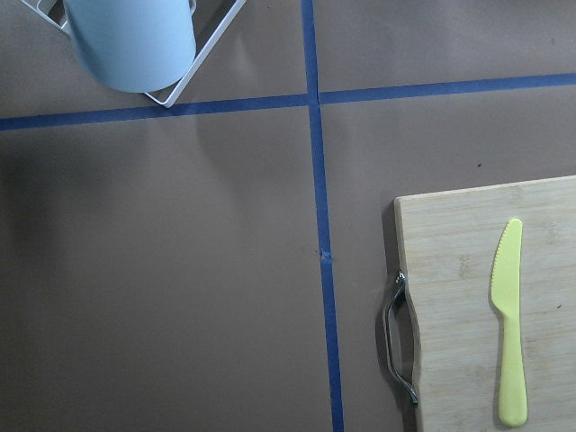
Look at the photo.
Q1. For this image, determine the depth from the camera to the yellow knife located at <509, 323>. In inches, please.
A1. 13.7 in

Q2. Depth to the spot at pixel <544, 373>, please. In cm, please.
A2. 35.1 cm

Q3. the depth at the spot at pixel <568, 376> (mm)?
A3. 352 mm

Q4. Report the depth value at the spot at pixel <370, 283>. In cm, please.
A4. 36.1 cm

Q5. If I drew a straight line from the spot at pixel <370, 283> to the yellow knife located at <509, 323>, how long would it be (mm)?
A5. 118 mm

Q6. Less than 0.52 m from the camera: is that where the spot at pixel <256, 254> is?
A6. Yes

